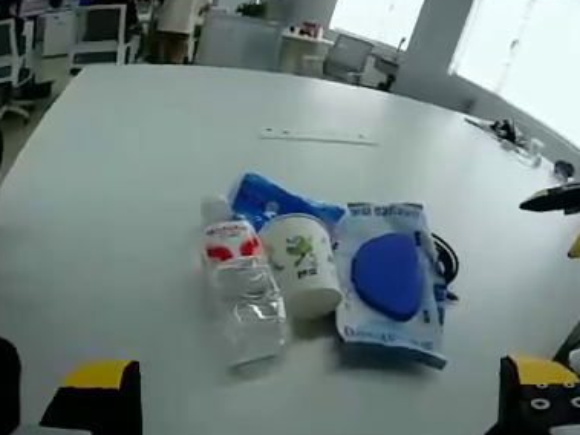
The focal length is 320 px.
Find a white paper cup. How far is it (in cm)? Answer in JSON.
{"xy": [296, 239], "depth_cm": 28.5}
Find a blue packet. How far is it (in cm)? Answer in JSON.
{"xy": [260, 201], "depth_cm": 38.6}
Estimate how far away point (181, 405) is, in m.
0.190
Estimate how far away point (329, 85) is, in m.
1.160
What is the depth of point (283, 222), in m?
0.296
